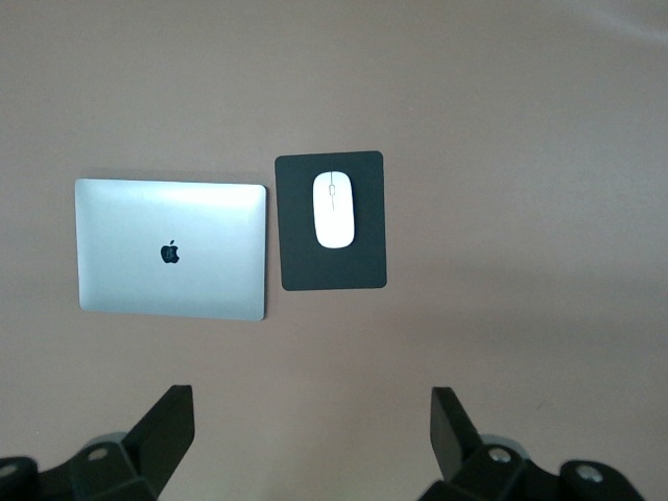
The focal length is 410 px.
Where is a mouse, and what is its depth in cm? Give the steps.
Position in the image: (332, 190)
Edge pixels: (330, 171), (336, 247)
Size in pixels = sqrt((336 - 330)^2 + (247 - 171)^2) = 76 px
Real size: about 11.2 cm
Depth = focal length * real size / size in pixels = 410 * 11.2 / 76 = 60.4 cm
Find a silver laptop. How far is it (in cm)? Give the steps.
Position in the image: (165, 247)
Edge pixels: (77, 246), (264, 252)
Size in pixels = sqrt((264 - 77)^2 + (252 - 246)^2) = 187 px
Real size: about 30.3 cm
Depth = focal length * real size / size in pixels = 410 * 30.3 / 187 = 66.4 cm
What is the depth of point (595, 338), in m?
0.622
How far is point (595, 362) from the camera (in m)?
0.627
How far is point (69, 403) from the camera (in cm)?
68.0
